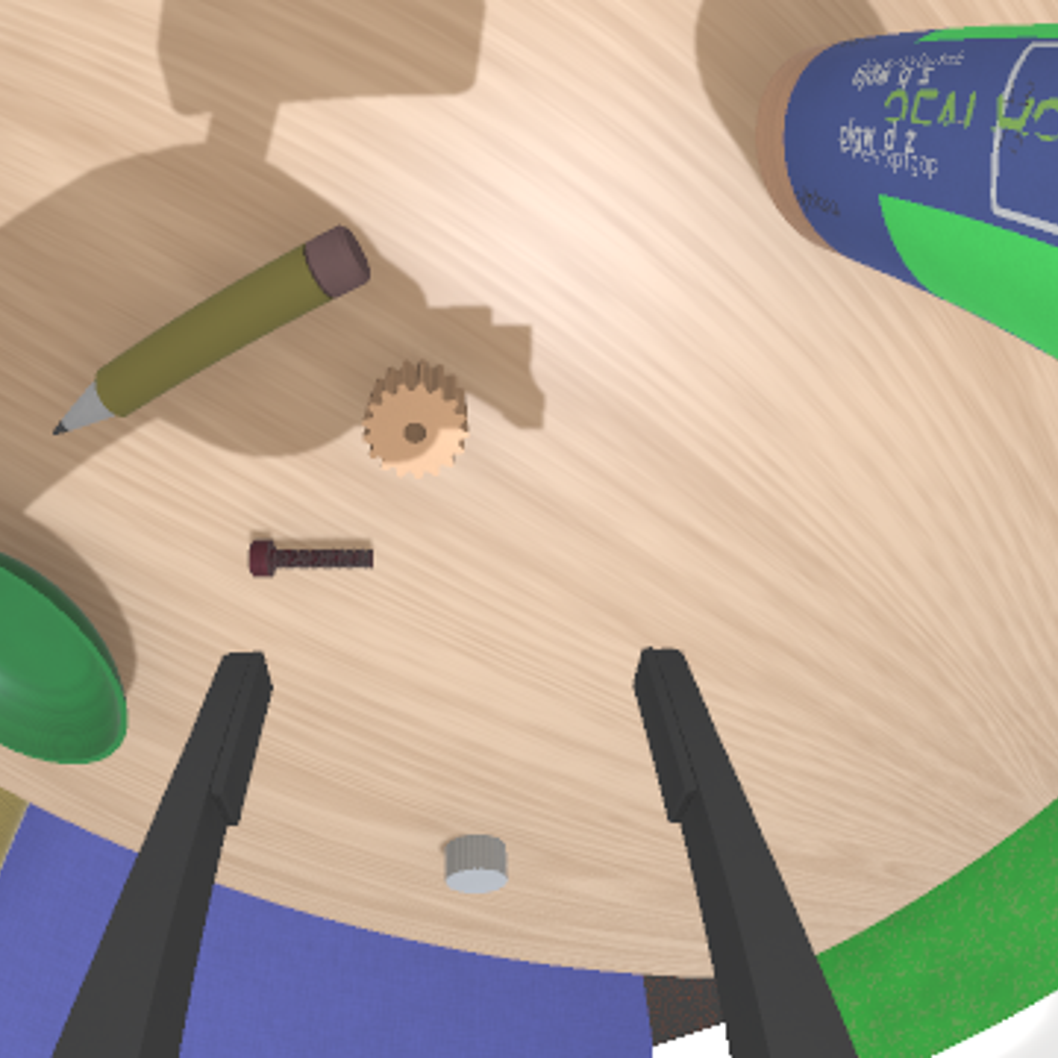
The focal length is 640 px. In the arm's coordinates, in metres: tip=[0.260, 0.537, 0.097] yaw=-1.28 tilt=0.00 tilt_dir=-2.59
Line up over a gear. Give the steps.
Gear: at (415, 407)
Going straight down, the gripper lands at: (450, 446)
Offset right in the image ≈ -0.008 m
Offset up in the image ≈ 0.019 m
Image right, in the arm's axes = (cos(yaw), sin(yaw)) = (cos(-1.28), sin(-1.28)) = (0.287, -0.958)
Image up, in the arm's axes = (-sin(yaw), cos(yaw)) = (0.958, 0.287)
Move = offset right * image right + offset up * image up = -0.008 * (0.287, -0.958) + 0.019 * (0.958, 0.287) = (0.016, 0.013) m
Target = tip + move = (0.260, 0.537) + (0.016, 0.013) = (0.276, 0.550) m
Length of the move = sqrt(0.016^2 + 0.013^2) = 0.021 m
Already lined up (within 0.02 m)? 0.021 >= 0.02, so no
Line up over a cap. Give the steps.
Cap: at (477, 865)
Going straight down, the gripper lands at: (450, 446)
Offset right in the image ≈ 0.011 m
Offset up in the image ≈ -0.203 m
Image right, in the arm's axes = (cos(yaw), sin(yaw)) = (cos(-1.28), sin(-1.28)) = (0.287, -0.958)
Image up, in the arm's axes = (-sin(yaw), cos(yaw)) = (0.958, 0.287)
Move = offset right * image right + offset up * image up = 0.011 * (0.287, -0.958) + (-0.203) * (0.958, 0.287) = (-0.191, -0.069) m
Target = tip + move = (0.260, 0.537) + (-0.191, -0.069) = (0.069, 0.468) m
Length of the move = sqrt((-0.191)^2 + (-0.069)^2) = 0.203 m
Already lined up (within 0.02 m)? 0.203 >= 0.02, so no
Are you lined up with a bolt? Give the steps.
Bolt: at (304, 556)
Going straight down, the gripper lands at: (450, 446)
Offset right in the image ≈ -0.043 m
Offset up in the image ≈ -0.031 m
Image right, in the arm's axes = (cos(yaw), sin(yaw)) = (cos(-1.28), sin(-1.28)) = (0.287, -0.958)
Image up, in the arm's axes = (-sin(yaw), cos(yaw)) = (0.958, 0.287)
Move = offset right * image right + offset up * image up = -0.043 * (0.287, -0.958) + (-0.031) * (0.958, 0.287) = (-0.042, 0.032) m
Target = tip + move = (0.260, 0.537) + (-0.042, 0.032) = (0.218, 0.569) m
Length of the move = sqrt((-0.042)^2 + 0.032^2) = 0.053 m
Lined up (within 0.02 m)? 0.053 >= 0.02, so no
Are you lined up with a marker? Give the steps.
Marker: at (224, 324)
Going straight down, the gripper lands at: (450, 446)
Offset right in the image ≈ -0.052 m
Offset up in the image ≈ 0.040 m
Image right, in the arm's axes = (cos(yaw), sin(yaw)) = (cos(-1.28), sin(-1.28)) = (0.287, -0.958)
Image up, in the arm's axes = (-sin(yaw), cos(yaw)) = (0.958, 0.287)
Move = offset right * image right + offset up * image up = -0.052 * (0.287, -0.958) + 0.040 * (0.958, 0.287) = (0.023, 0.061) m
Target = tip + move = (0.260, 0.537) + (0.023, 0.061) = (0.283, 0.598) m
Length of the move = sqrt(0.023^2 + 0.061^2) = 0.065 m
Lined up (within 0.02 m)? 0.065 >= 0.02, so no
